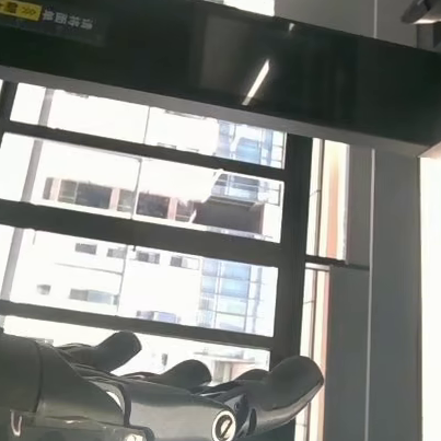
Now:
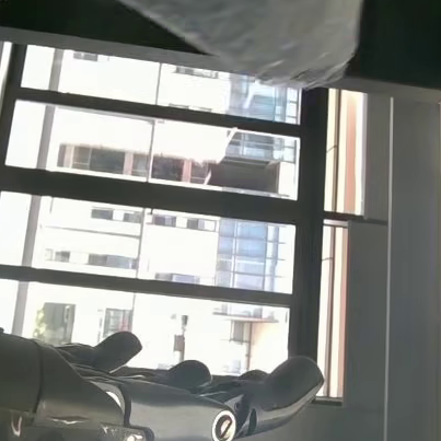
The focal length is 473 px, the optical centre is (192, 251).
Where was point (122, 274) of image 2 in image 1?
[102, 310]
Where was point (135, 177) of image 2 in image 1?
[120, 213]
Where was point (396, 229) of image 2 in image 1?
[377, 274]
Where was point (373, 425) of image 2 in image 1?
out of view
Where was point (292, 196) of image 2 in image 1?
[275, 238]
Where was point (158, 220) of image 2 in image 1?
[141, 257]
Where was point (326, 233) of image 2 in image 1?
[308, 276]
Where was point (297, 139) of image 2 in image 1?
[281, 183]
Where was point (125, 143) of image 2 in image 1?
[112, 180]
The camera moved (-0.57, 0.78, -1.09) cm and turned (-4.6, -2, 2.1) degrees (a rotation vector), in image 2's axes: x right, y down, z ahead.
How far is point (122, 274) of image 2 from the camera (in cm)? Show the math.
In image 1: (102, 310)
Lens distortion: small
Without the rotation = (102, 310) rotated by (4.6, 2, -2.1) degrees = (121, 274)
Parallax in x = 121 - 122 = -1 px, too small to triangulate
Depth: about 286.0 cm
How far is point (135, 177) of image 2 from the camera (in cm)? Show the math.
In image 1: (120, 213)
Lens distortion: small
Without the rotation = (120, 213) rotated by (4.6, 2, -2.1) degrees = (134, 177)
Parallax in x = 134 - 135 = -1 px, too small to triangulate
Depth: about 295.3 cm
